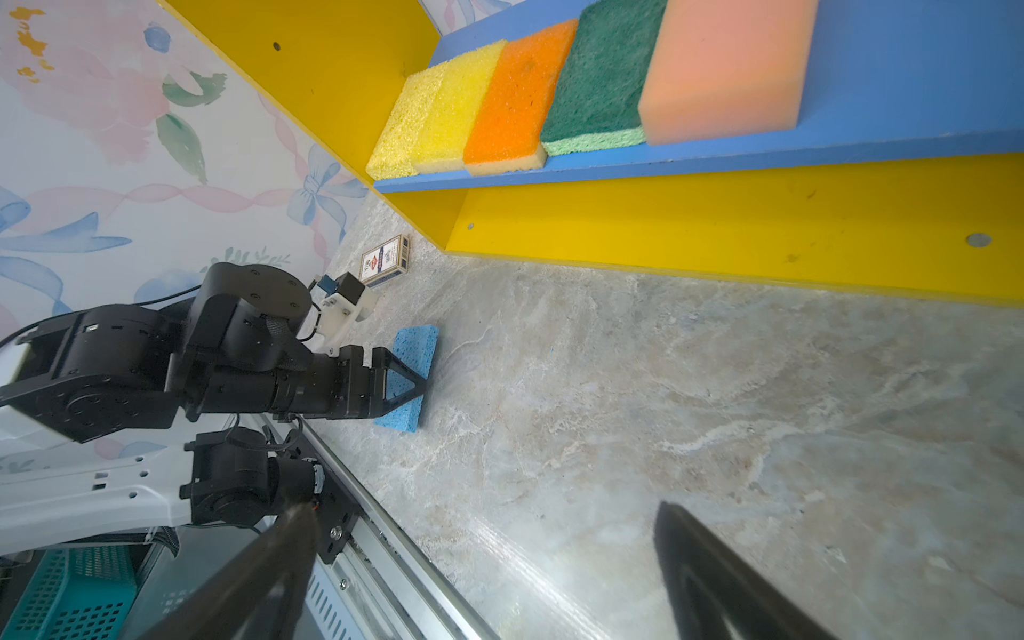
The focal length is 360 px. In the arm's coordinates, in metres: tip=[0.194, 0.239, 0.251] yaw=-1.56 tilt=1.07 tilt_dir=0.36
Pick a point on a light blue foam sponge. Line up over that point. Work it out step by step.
Light blue foam sponge: at (417, 338)
Going straight down, the gripper lands at: (645, 525)
Offset right in the image ≈ -0.228 m
Offset up in the image ≈ 0.196 m
Image right, in the arm's axes = (cos(yaw), sin(yaw)) = (cos(-1.56), sin(-1.56)) = (0.011, -1.000)
Image up, in the arm's axes = (-sin(yaw), cos(yaw)) = (1.000, 0.011)
Move = offset right * image right + offset up * image up = -0.228 * (0.011, -1.000) + 0.196 * (1.000, 0.011) = (0.193, 0.230) m
New position = tip + move = (0.194, 0.239) + (0.193, 0.230) = (0.387, 0.469) m
Distance to move = sqrt(0.193^2 + 0.230^2) = 0.300 m
Lined up already (within 0.02 m)? 0.300 >= 0.02, so no
